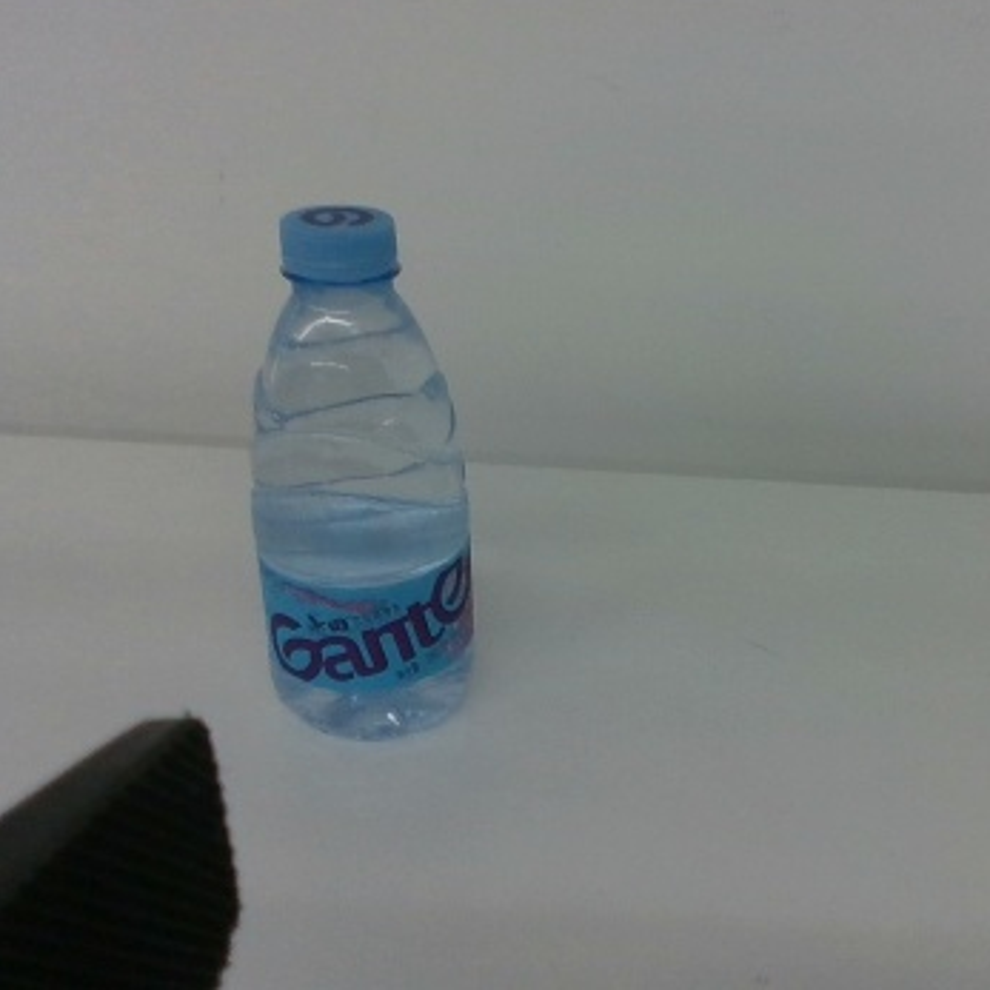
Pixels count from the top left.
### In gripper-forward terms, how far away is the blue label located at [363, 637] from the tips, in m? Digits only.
0.266

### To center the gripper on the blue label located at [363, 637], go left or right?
left

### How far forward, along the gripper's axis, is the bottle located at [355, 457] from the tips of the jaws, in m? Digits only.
0.267

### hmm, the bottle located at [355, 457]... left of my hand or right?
left

